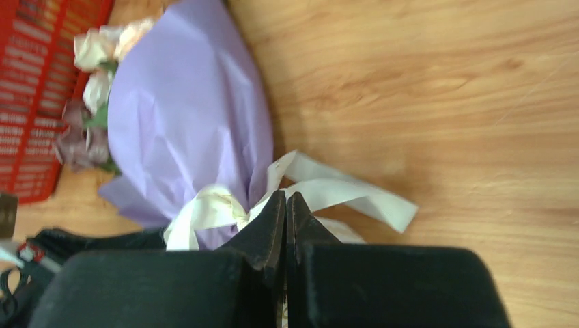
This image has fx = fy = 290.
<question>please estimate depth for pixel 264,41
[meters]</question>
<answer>~0.324 meters</answer>
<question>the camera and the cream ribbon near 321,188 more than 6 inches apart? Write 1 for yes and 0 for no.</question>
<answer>1</answer>
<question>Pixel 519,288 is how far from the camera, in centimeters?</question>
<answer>~20.7 centimeters</answer>
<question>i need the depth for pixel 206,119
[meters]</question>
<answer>~0.245 meters</answer>
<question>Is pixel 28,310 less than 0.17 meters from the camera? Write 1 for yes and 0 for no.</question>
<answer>0</answer>
